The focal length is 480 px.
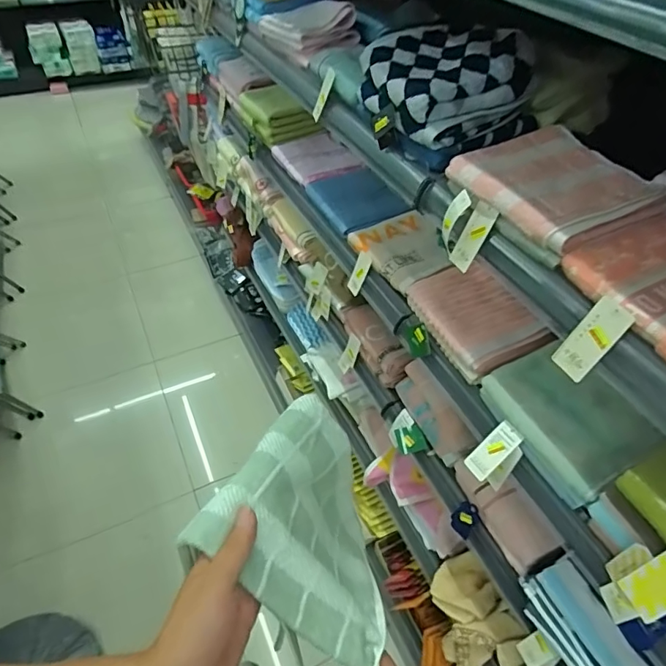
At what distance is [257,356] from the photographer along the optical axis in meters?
2.15

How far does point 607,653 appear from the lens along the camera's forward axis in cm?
61.4

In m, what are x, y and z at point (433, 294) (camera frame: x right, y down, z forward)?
(0.159, -0.061, 0.763)

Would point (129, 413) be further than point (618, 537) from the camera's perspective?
Yes

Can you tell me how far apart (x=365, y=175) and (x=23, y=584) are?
4.888 feet

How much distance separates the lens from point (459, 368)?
69.8 centimetres

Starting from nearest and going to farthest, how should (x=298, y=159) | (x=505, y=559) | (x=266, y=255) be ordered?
1. (x=505, y=559)
2. (x=298, y=159)
3. (x=266, y=255)

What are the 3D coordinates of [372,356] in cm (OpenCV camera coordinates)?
(8.1, 4.8, 100.0)

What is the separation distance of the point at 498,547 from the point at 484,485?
9.3 centimetres

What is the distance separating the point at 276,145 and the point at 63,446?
4.726 feet

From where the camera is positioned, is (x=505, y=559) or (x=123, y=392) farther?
(x=123, y=392)

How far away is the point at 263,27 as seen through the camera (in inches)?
35.40

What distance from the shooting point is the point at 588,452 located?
1.859 ft

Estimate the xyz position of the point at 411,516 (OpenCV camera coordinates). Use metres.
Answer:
(0.177, 0.411, 1.085)

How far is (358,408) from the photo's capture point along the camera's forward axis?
1246mm

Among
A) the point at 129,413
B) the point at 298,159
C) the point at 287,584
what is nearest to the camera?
the point at 287,584

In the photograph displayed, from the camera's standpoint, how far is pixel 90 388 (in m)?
1.96

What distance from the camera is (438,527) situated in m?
1.04

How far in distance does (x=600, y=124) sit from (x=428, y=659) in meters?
1.09

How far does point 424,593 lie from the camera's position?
3.681 feet

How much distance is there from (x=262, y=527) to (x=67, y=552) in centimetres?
143.7

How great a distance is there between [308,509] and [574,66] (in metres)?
0.65
